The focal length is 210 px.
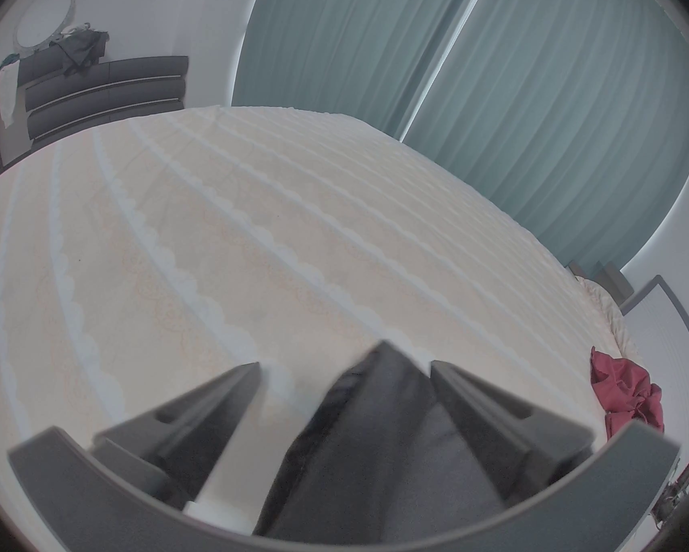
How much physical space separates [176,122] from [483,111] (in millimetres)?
1386

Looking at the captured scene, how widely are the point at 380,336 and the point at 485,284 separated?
21.8 cm

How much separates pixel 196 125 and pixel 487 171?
137.8 cm

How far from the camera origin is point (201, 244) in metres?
0.147

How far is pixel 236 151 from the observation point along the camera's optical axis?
26.4cm

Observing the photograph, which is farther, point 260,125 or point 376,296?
point 260,125

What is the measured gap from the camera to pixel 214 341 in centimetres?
11.1

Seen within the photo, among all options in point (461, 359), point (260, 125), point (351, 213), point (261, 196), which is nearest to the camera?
point (461, 359)

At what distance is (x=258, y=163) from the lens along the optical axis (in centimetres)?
26.1

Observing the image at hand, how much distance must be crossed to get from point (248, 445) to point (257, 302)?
88mm

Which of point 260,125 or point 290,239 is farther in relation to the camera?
point 260,125

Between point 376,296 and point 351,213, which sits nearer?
point 376,296

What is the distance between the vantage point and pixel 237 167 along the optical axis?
23.6cm

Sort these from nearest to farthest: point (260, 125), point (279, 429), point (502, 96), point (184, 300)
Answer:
1. point (279, 429)
2. point (184, 300)
3. point (260, 125)
4. point (502, 96)

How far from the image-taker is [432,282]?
0.750 feet

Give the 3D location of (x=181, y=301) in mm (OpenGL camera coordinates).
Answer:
(-106, -18, -115)

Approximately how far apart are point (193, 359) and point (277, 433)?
61 millimetres

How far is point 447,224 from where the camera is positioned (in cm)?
36.9

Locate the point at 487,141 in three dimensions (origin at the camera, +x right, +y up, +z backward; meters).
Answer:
(0.827, 0.754, -0.910)

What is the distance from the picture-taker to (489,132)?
34.59 inches

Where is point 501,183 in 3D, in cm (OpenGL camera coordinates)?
(94.1, 53.5, -99.5)

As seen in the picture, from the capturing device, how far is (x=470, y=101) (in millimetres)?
831

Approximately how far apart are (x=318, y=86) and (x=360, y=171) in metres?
1.402
